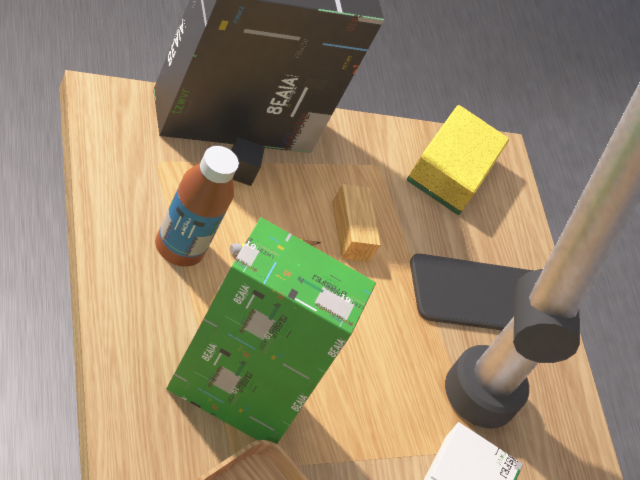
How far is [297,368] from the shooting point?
44.88 inches

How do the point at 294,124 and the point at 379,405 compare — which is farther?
the point at 294,124

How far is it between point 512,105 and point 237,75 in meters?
1.54

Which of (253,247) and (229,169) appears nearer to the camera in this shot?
(253,247)

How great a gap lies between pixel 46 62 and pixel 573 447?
1.39m

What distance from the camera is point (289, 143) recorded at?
143.0 centimetres

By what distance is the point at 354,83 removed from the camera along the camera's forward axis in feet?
8.81

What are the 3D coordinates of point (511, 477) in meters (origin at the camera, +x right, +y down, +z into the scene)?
(0.166, 0.206, 1.260)

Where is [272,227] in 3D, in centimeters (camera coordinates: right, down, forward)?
(-3.7, -1.0, 112.6)

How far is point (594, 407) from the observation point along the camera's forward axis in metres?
1.38

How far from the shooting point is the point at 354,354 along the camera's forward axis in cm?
131.5

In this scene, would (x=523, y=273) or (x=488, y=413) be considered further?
(x=523, y=273)

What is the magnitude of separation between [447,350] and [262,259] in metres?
0.32

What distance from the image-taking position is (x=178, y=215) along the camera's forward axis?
4.137ft

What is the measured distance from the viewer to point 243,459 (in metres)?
1.20

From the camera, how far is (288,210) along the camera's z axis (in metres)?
1.39

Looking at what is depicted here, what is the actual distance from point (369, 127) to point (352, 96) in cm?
116.9

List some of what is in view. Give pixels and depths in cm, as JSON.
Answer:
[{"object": "sponge", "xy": [458, 160], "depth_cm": 146.0}, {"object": "phone", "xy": [464, 291], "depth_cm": 139.9}]
